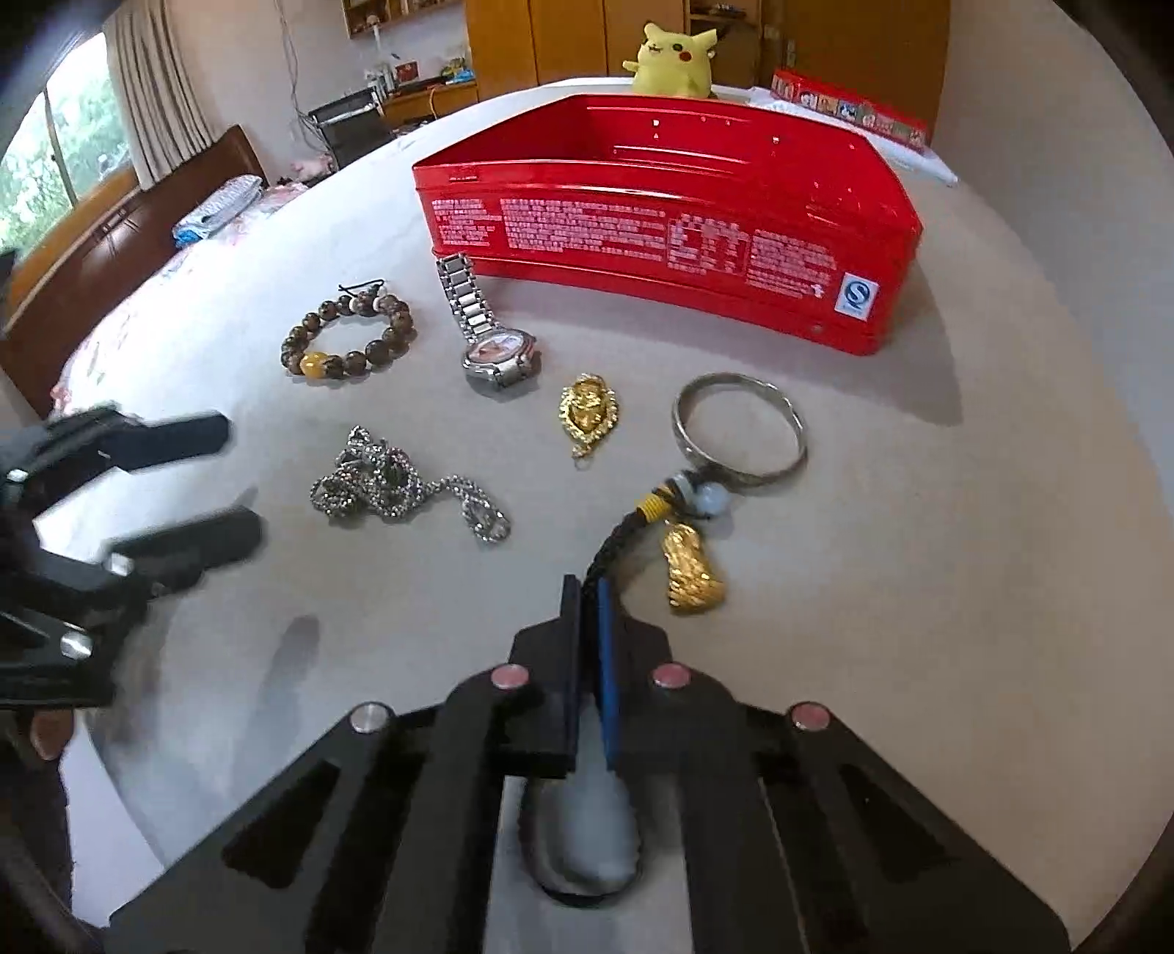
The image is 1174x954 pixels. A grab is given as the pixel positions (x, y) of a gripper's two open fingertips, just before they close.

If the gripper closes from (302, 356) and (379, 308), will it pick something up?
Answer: No

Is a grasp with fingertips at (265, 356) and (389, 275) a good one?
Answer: No

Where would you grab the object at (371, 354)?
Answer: [[274, 382], [408, 293]]

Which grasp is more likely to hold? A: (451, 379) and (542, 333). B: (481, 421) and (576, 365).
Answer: A

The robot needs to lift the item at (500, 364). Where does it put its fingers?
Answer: [[439, 374], [561, 339]]

